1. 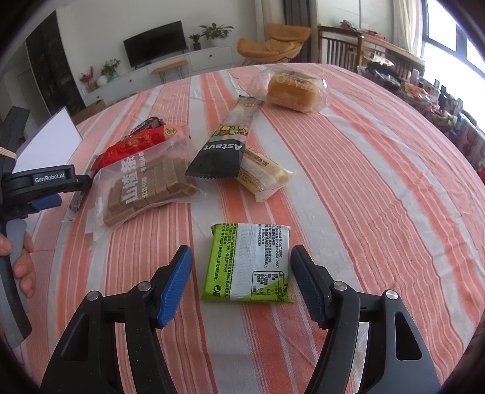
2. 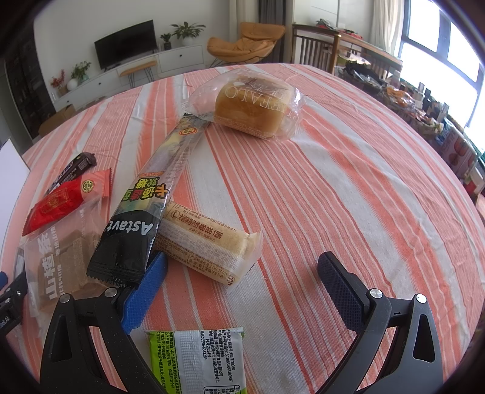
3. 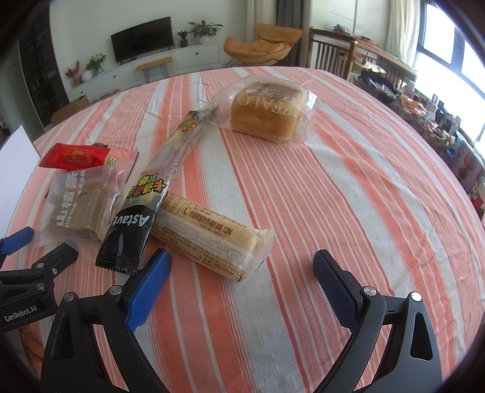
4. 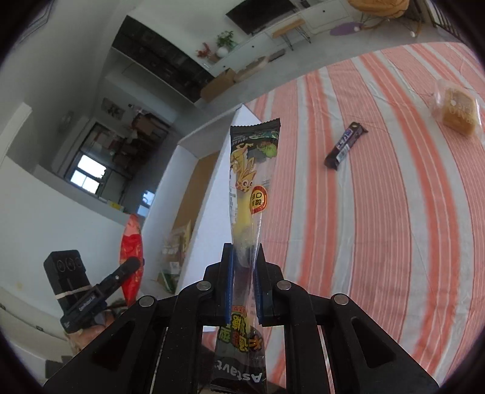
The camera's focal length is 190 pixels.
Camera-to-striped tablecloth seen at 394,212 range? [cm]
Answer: About 18.4 cm.
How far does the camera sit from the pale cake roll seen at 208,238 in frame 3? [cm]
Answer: About 10.5 cm.
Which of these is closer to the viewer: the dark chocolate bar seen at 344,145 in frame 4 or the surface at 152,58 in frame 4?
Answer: The dark chocolate bar seen at 344,145 in frame 4.
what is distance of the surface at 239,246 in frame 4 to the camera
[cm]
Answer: About 11.3 cm.
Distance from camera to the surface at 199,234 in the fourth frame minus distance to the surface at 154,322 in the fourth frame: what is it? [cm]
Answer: About 23.9 cm.
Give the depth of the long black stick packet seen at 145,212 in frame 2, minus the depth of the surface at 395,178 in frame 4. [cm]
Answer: -9.1 cm.
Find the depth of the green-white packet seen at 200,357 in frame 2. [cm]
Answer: About 7.3 cm.
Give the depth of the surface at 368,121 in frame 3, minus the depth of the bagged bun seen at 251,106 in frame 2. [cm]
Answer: 7.6 cm.
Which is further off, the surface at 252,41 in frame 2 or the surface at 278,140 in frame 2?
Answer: The surface at 252,41 in frame 2.
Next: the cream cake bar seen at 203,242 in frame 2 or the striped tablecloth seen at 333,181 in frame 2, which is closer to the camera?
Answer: The cream cake bar.
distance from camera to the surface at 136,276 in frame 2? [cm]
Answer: About 7.8 cm.
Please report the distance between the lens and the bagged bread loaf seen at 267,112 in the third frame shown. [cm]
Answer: About 16.4 cm.
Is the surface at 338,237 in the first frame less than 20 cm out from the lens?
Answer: Yes.
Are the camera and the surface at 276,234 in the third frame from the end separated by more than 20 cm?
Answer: No.
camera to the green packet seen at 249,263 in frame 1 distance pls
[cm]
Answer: About 10.8 cm.
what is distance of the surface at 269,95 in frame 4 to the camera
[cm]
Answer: About 51.7 cm.
